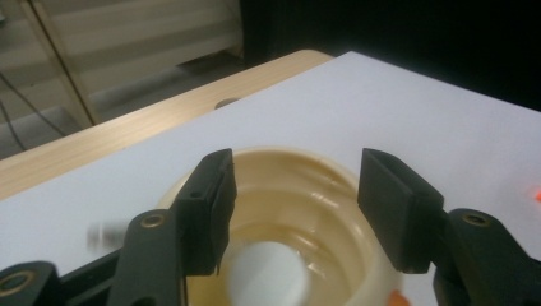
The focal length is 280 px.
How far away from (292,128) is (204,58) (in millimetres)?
1905

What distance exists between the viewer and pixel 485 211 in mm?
226

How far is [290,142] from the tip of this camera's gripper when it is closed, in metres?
0.182

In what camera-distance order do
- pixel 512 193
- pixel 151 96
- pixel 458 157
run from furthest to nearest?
pixel 151 96
pixel 458 157
pixel 512 193

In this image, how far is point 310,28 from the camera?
3.076 ft

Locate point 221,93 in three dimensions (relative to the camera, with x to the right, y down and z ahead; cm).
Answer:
(-7.5, -9.0, 41.7)

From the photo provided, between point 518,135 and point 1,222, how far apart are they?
49.7 centimetres

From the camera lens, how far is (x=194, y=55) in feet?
4.967

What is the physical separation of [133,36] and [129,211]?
1.280 m

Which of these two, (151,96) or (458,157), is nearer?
(458,157)

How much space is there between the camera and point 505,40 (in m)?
0.487

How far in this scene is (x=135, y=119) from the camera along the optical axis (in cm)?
36.6

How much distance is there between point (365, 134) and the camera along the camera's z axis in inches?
11.99

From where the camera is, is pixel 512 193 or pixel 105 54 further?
pixel 105 54

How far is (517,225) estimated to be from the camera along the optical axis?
21.6 centimetres

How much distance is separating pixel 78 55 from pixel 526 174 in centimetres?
142.1

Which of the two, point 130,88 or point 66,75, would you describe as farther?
point 130,88

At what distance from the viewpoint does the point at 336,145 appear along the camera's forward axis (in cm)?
28.9

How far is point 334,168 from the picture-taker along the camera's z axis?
0.127 m

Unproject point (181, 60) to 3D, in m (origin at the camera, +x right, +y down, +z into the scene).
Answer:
(-0.475, -0.496, 1.474)

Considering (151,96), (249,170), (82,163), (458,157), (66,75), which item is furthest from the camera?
(151,96)

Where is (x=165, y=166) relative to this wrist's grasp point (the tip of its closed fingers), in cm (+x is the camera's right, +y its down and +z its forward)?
(-11.1, 0.5, 15.2)

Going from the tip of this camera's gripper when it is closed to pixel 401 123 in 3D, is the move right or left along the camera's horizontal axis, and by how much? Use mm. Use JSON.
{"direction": "right", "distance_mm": 142}

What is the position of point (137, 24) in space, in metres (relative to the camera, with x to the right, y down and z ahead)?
(-0.602, -0.579, 1.238)

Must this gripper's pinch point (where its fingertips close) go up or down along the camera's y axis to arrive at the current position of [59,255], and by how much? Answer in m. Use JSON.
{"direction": "down", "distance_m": 0.066}

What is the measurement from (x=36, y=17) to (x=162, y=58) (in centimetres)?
50.0

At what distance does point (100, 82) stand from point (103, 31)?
0.220 meters
